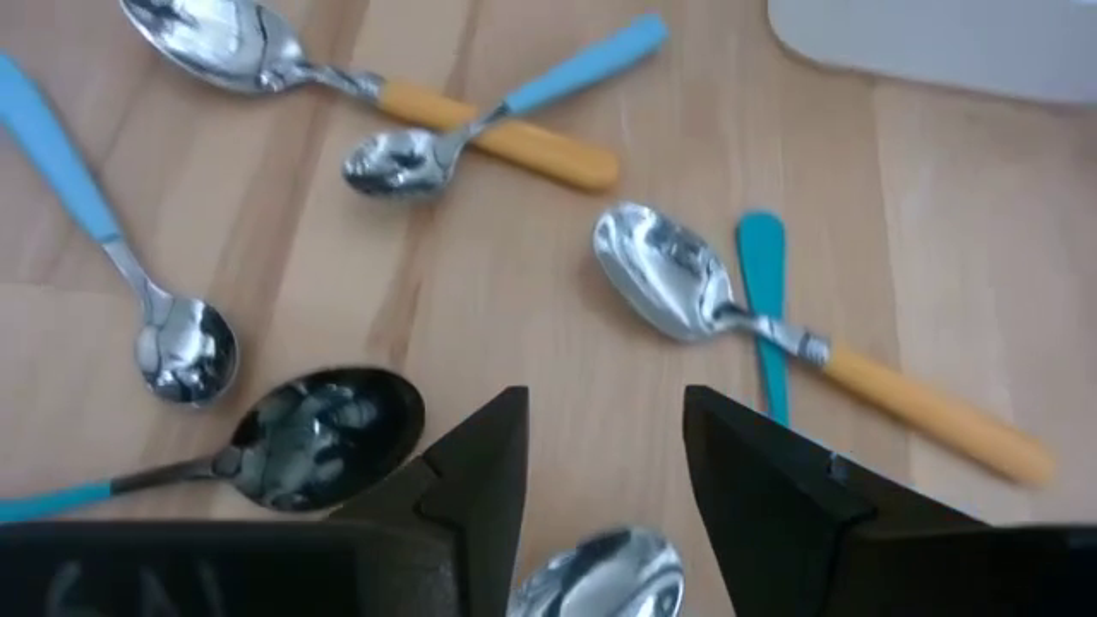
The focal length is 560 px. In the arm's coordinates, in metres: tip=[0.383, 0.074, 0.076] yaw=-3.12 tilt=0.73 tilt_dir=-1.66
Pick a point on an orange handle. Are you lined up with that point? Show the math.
Orange handle: pixel (926, 408)
Going straight down, the gripper lands at: (559, 456)
Gap right in the image ~ 0.134 m
Gap up in the image ~ 0.017 m
Image right, in the arm's axes = (cos(yaw), sin(yaw)) = (cos(-3.12), sin(-3.12)) = (-1.000, -0.022)
Image up, in the arm's axes = (-sin(yaw), cos(yaw)) = (0.022, -1.000)
Move = gap right * image right + gap up * image up = 0.134 * (-1.000, -0.022) + 0.017 * (0.022, -1.000) = (-0.134, -0.020) m
Goal = tip + move = (0.383, 0.074) + (-0.134, -0.020) = (0.249, 0.054) m
Distance to move = sqrt((-0.134)**2 + (-0.020)**2) = 0.135 m
Lined up (within 0.02 m)? 0.135 >= 0.02, so no
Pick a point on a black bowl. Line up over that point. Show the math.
Black bowl: pixel (326, 425)
Going straight down, the gripper lands at: (559, 456)
Gap right in the image ~ -0.070 m
Gap up in the image ~ 0.005 m
Image right, in the arm's axes = (cos(yaw), sin(yaw)) = (cos(-3.12), sin(-3.12)) = (-1.000, -0.022)
Image up, in the arm's axes = (-sin(yaw), cos(yaw)) = (0.022, -1.000)
Move = gap right * image right + gap up * image up = -0.070 * (-1.000, -0.022) + 0.005 * (0.022, -1.000) = (0.070, -0.003) m
Goal = tip + move = (0.383, 0.074) + (0.070, -0.003) = (0.453, 0.071) m
Distance to move = sqrt(0.070**2 + (-0.003)**2) = 0.070 m
Already lined up (within 0.02 m)? 0.070 >= 0.02, so no
